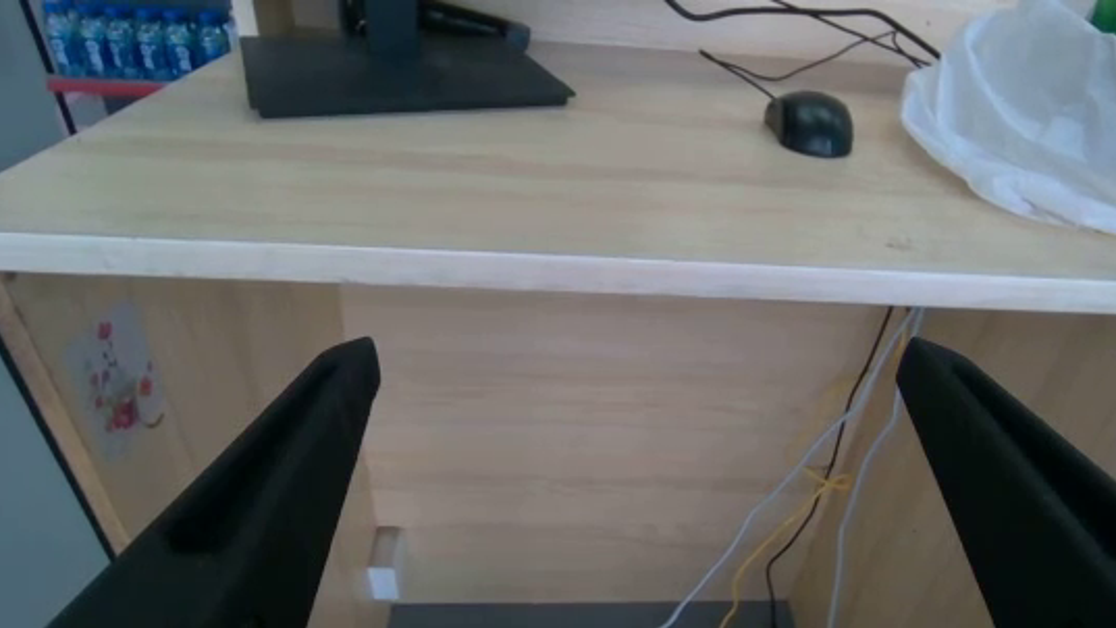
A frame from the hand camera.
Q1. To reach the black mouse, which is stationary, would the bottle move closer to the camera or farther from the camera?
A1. Closer

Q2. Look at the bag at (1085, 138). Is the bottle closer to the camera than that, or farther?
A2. Farther

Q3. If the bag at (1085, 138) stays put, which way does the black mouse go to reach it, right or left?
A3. Right

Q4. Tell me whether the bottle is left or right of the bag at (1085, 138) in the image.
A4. Left

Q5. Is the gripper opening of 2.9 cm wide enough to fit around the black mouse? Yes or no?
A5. No

